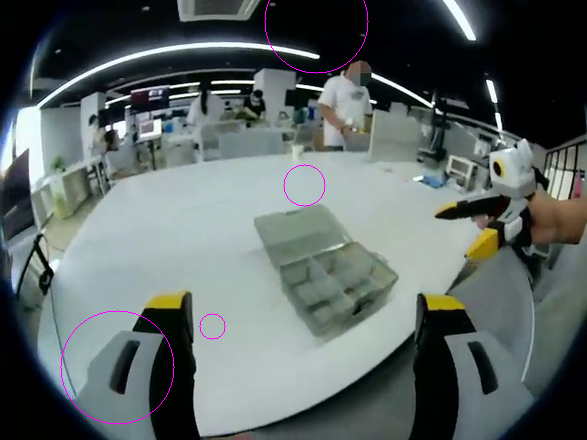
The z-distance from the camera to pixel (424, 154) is 159.8 cm.
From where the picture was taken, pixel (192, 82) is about 366.3 cm away.
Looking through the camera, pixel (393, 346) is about 21.1 cm away.
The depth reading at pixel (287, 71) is 405.5 cm.
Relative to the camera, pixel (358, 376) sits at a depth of 17.7 cm.
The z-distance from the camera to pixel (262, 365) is 18.9 cm.
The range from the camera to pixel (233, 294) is 28.9 cm.
